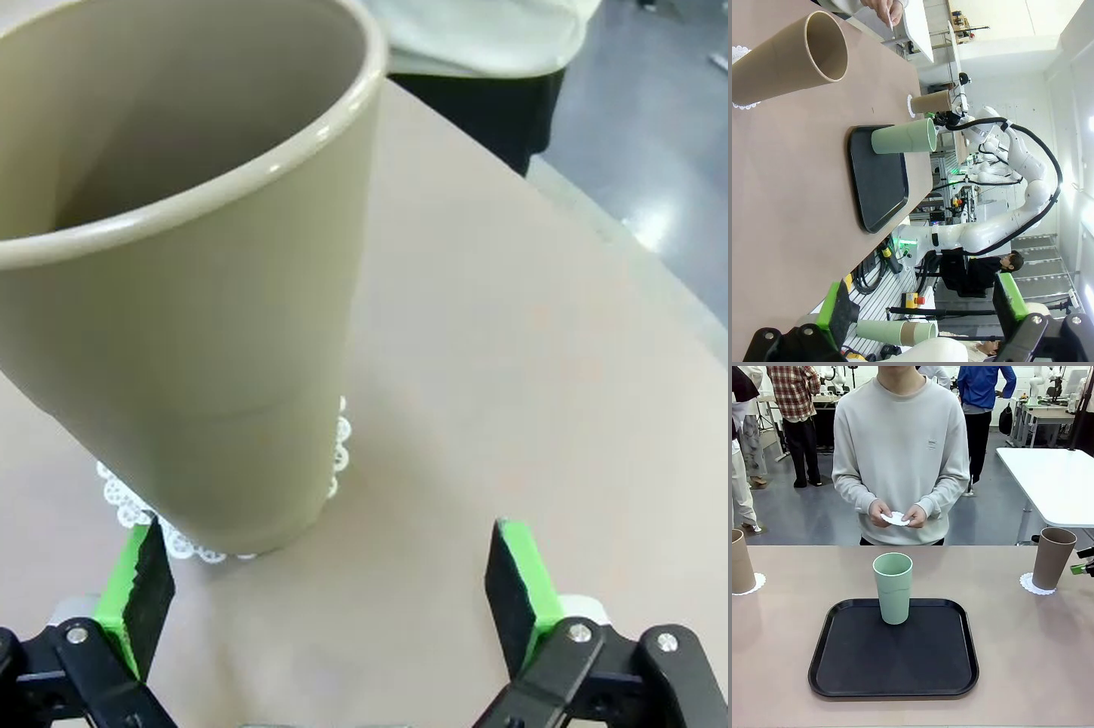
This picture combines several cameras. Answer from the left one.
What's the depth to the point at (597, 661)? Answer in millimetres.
87 millimetres from the camera.
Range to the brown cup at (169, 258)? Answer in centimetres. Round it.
About 6 centimetres from the camera.
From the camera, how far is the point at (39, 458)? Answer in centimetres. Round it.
About 21 centimetres.
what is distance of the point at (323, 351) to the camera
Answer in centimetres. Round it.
Close to 11 centimetres.
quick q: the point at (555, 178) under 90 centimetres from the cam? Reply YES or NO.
NO
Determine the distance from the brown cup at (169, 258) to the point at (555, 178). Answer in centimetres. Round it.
It's about 181 centimetres.
